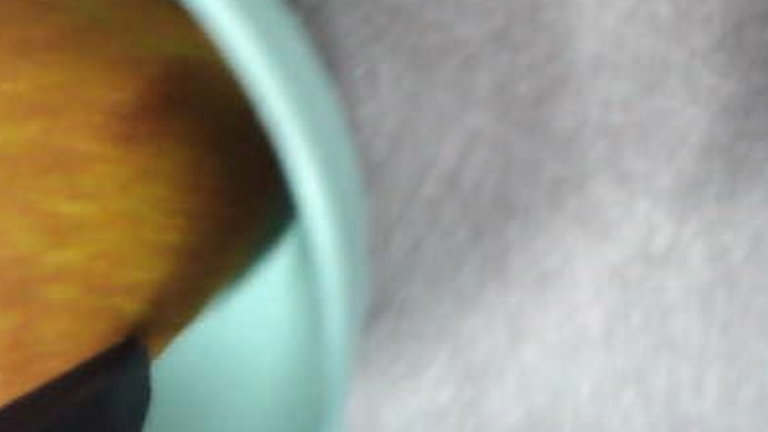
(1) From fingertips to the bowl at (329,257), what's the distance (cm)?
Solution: 3.8 centimetres
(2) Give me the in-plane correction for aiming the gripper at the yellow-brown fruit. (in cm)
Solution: left by 5.4 centimetres, up by 3.0 centimetres
